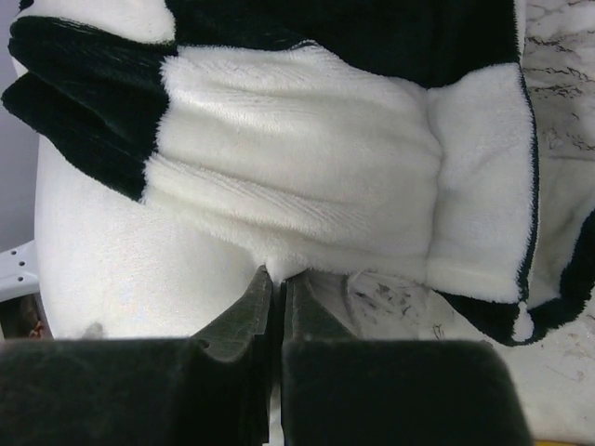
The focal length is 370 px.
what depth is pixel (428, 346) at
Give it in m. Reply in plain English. It's roughly 0.032 m from the lens.
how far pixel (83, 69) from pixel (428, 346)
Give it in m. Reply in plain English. Roughly 0.152 m.
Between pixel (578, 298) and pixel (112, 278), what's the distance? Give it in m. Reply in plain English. roughly 0.248 m
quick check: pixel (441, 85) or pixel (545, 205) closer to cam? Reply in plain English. Pixel (441, 85) is the nearer one.
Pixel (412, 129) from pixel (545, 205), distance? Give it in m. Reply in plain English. Estimated: 0.121 m.
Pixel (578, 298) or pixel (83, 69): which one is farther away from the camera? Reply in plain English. That would be pixel (578, 298).
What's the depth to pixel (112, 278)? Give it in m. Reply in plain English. The depth is 0.167 m.
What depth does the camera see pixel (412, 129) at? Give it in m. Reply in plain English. Roughly 0.152 m from the viewpoint.
